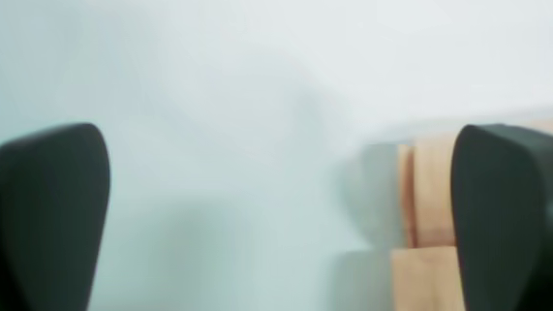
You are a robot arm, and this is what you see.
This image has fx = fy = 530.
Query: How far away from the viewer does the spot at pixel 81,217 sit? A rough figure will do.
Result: 10 centimeters.
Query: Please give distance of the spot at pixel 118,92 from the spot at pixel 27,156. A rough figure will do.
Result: 18 centimeters.
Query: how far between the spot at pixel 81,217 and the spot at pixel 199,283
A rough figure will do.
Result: 14 centimeters.
